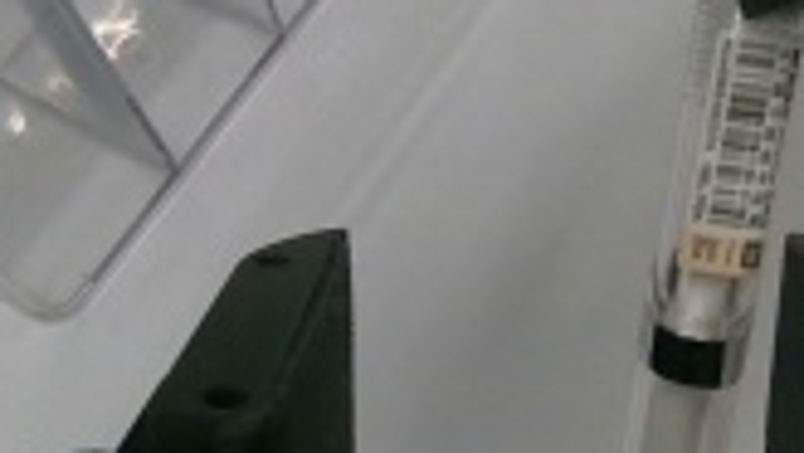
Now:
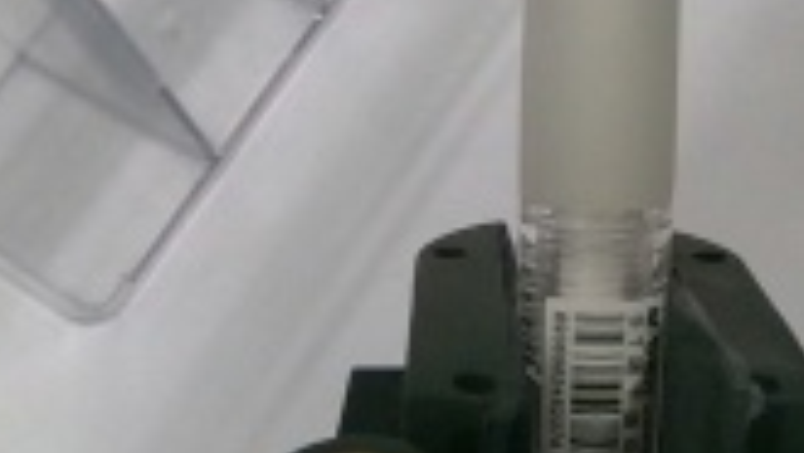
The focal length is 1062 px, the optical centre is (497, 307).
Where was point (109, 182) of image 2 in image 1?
[75, 186]
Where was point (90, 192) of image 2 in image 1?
[56, 194]
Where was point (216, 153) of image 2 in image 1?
[177, 164]
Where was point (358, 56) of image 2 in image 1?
[311, 81]
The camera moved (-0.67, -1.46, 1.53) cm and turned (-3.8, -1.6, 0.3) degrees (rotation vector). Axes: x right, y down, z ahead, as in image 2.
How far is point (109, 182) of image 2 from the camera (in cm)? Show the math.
Match in image 1: (75, 186)
Lens distortion: small
Without the rotation = (75, 186) rotated by (3.8, 1.6, -0.3) degrees = (104, 118)
Disparity in y = 118 - 182 = -64 px
Pixels from centre = 118 - 307 = -189 px
Depth = (focal length * move down - pixels from centre * move ahead) / disparity = (1062 * (-1.46) - (-189) * 1.53) / (-64) = (-1550.52 - (-289.17)) / (-64) = -1261.35 / (-64) = 19.7 cm
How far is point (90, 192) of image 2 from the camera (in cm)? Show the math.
Match in image 1: (56, 194)
Lens distortion: small
Without the rotation = (56, 194) rotated by (3.8, 1.6, -0.3) degrees = (86, 126)
Disparity in y = 126 - 192 = -66 px
Pixels from centre = 126 - 307 = -181 px
Depth = (focal length * move down - pixels from centre * move ahead) / disparity = (1062 * (-1.46) - (-181) * 1.53) / (-66) = (-1550.52 - (-276.93)) / (-66) = -1273.59 / (-66) = 19.3 cm
